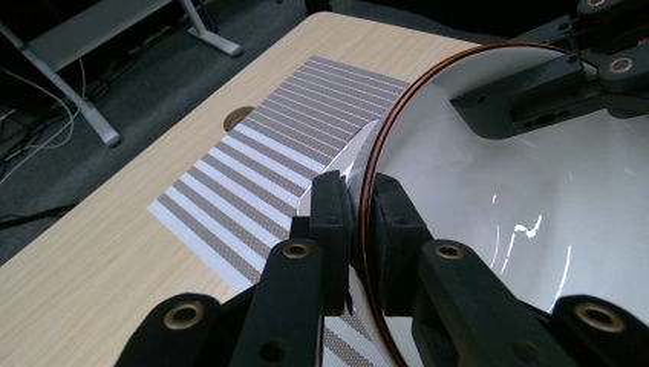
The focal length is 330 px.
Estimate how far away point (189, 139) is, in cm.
43.0
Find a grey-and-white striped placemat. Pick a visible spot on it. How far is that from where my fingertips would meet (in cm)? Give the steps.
Where the fingertips would meet: at (352, 205), depth ≈ 11.4 cm
Grey-and-white striped placemat: at (225, 207), depth ≈ 35.0 cm
Ahead = object depth - fingertip depth = 35.0 - 11.4 = 23.6 cm
Right of the fingertips ≈ -11.4 cm
Down from the fingertips ≈ 1.7 cm
Straight-line distance = sqrt(ahead^2 + right^2 + down^2) = sqrt(23.6^2 + (-11.4)^2 + 1.7^2) = 26.3 cm
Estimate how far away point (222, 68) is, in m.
1.747
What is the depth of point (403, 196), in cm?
8.9
